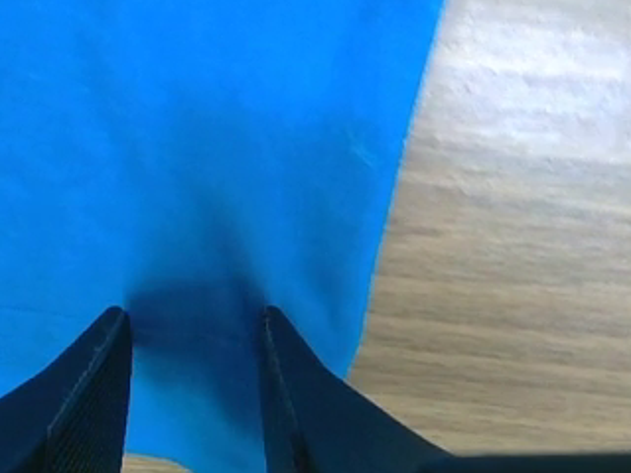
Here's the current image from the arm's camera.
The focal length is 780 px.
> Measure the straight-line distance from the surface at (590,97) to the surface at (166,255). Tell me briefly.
~8.0 cm
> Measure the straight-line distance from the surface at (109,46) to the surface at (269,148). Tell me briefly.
~3.2 cm
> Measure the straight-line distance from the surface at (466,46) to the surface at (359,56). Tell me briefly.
~1.8 cm
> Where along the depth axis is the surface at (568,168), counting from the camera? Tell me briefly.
14.2 cm, roughly.
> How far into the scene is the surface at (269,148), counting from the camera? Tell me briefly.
13.5 cm or so.
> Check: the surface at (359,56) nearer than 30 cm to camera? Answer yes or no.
Yes.
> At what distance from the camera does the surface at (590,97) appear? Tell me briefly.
Around 13.6 cm.
